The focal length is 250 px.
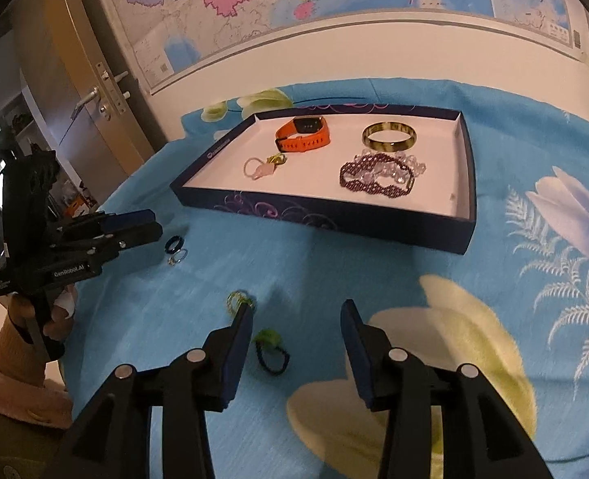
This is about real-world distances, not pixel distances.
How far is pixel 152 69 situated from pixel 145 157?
246mm

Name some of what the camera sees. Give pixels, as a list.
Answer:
- wire ring (239, 301)
- green-topped ring (271, 350)

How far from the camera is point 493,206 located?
15.3 cm

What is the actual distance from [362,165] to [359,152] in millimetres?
44

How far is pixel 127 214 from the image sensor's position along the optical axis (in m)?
0.215

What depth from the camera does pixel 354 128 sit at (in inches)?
11.25

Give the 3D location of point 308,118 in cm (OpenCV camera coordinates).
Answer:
(1.8, -15.4, 29.2)

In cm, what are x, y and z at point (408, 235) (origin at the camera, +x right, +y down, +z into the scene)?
(7.4, -0.3, 15.0)

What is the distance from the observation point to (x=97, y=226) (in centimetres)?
19.9

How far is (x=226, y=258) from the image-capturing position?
199 millimetres

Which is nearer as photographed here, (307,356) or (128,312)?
(307,356)

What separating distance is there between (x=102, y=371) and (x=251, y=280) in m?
0.166

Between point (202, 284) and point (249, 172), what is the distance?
150mm

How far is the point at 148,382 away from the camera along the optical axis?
6.3 cm

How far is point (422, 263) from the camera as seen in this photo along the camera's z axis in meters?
0.144

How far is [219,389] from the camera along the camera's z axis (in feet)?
0.210

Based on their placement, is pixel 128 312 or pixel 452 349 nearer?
pixel 452 349

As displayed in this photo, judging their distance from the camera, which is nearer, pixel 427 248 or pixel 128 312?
pixel 427 248
